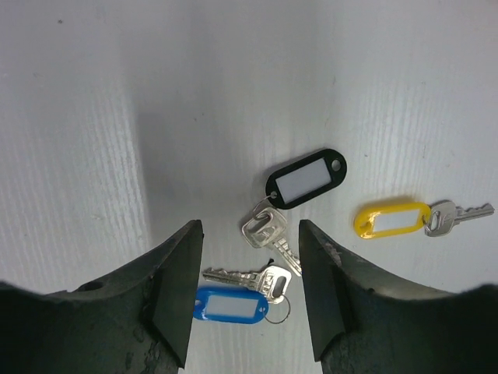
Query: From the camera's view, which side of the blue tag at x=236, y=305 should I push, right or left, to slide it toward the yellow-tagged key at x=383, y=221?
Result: left
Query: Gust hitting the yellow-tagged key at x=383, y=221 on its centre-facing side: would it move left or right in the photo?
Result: right
